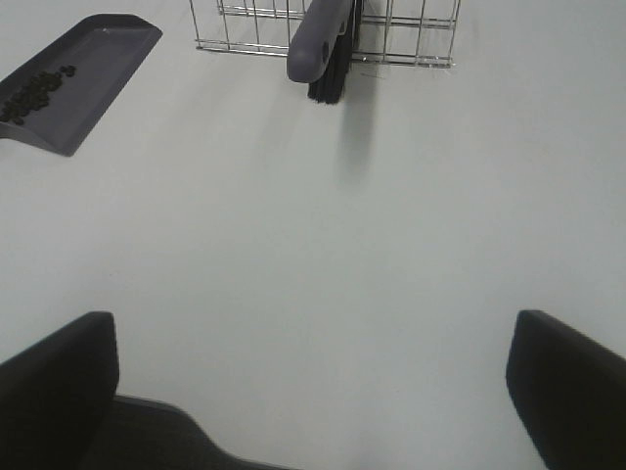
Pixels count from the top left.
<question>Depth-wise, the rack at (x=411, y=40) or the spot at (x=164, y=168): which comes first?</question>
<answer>The spot at (x=164, y=168)</answer>
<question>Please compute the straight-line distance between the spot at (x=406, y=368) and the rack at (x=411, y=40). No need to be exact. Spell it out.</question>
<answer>Forty centimetres</answer>
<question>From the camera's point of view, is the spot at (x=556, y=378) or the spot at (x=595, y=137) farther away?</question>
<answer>The spot at (x=595, y=137)</answer>
